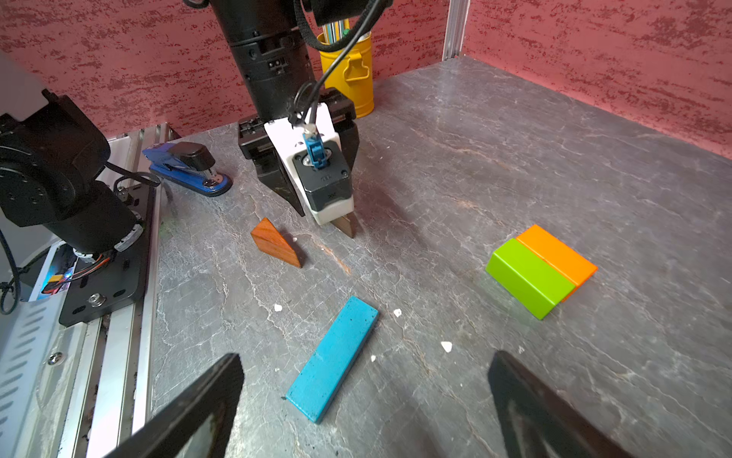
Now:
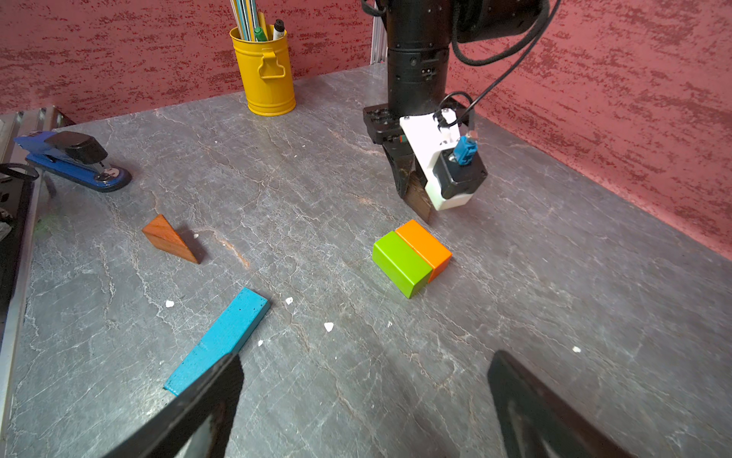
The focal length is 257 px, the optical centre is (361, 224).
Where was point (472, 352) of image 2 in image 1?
[642, 397]
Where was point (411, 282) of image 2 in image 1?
[550, 301]
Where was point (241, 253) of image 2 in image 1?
[340, 259]
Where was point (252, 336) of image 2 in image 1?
[364, 350]
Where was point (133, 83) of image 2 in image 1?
[226, 97]
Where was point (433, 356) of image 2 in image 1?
[588, 397]
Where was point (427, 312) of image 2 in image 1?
[568, 338]
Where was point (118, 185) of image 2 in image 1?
[222, 190]
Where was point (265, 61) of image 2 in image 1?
[351, 63]
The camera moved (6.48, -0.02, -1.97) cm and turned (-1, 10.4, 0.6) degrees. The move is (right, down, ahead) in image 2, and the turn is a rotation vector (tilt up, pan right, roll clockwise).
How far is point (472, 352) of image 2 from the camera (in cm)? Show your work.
Same point in image 1: (642, 397)
Lens distortion: small, but non-square pixels can throw off triangulation
Depth by eye ≈ 24.3 cm
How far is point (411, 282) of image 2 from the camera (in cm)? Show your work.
Same point in image 1: (550, 301)
Lens distortion: small
Corrected for the turn = (550, 301) rotated by (1, -10.4, -0.6) degrees = (486, 287)
Parallax in x = 486 - 411 = 75 px
Pixels from centre = 486 - 361 = 125 px
Depth = (focal length · move right - pixels from centre · move ahead) / parallax = (257 · 6.48 - 125 · (-1.97)) / 75 = (1665.36 - (-246.25)) / 75 = 1911.61 / 75 = 25.5 cm
